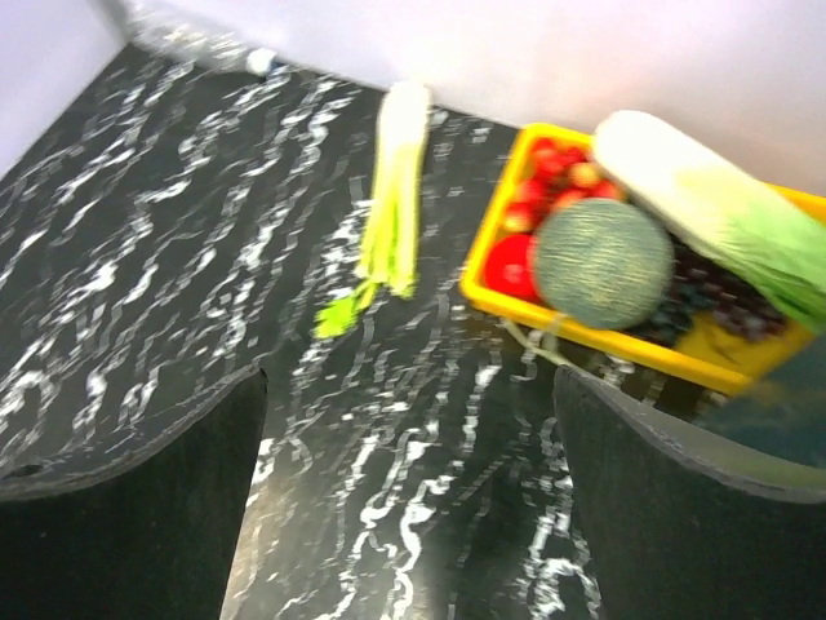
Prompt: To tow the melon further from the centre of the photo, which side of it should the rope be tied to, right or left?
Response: right

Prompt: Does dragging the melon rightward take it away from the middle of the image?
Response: yes

